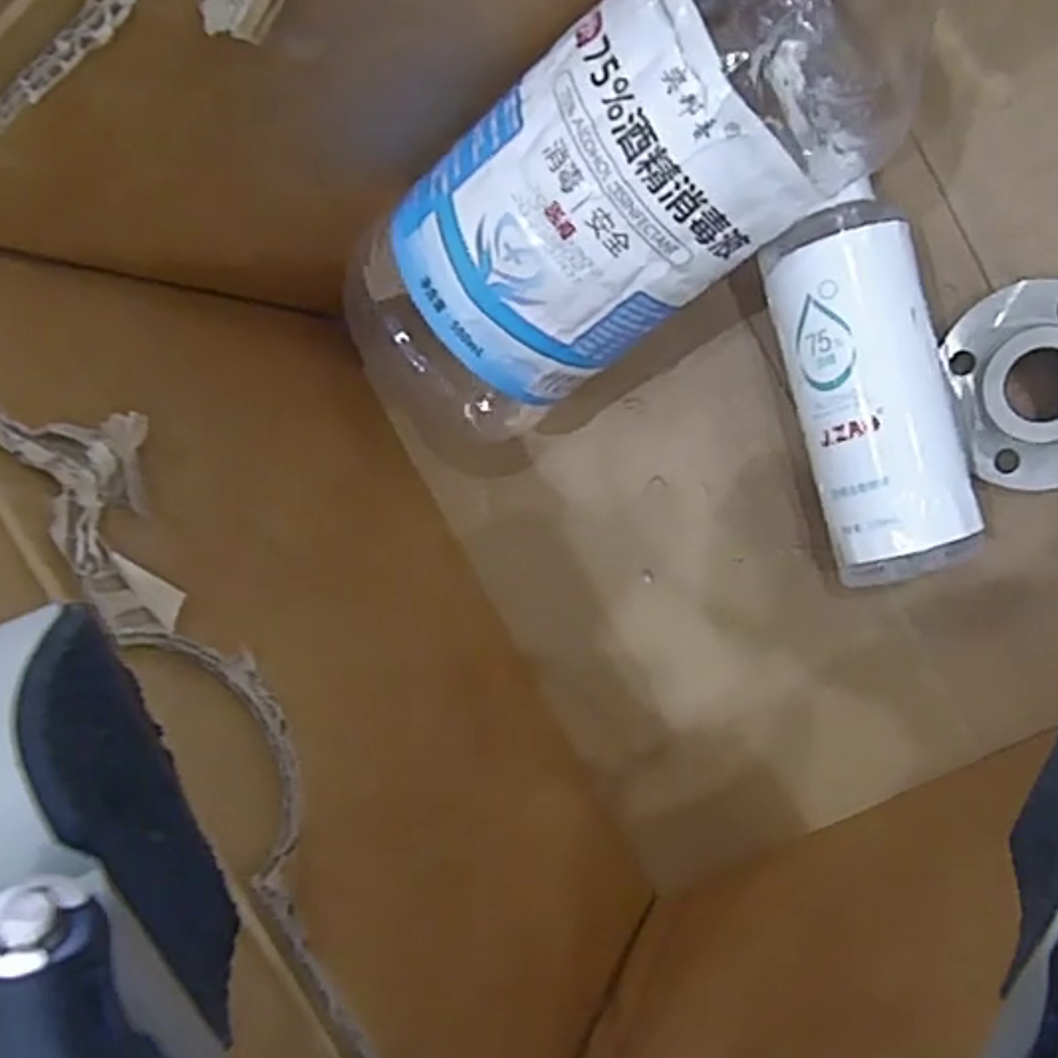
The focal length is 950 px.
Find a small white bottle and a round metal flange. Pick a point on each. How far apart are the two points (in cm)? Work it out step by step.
Small white bottle: at (878, 388), depth ≈ 23.9 cm
Round metal flange: at (1051, 380), depth ≈ 25.5 cm
Gap across the image ≈ 5.3 cm
Depth gap = 25.5 - 23.9 = 1.6 cm
Straight-line distance = √(gap across the image² + depth gap²) = √(5.3² + 1.6²) = 5.5 cm
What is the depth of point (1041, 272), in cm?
25.6
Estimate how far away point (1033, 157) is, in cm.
25.1
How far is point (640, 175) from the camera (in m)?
0.20
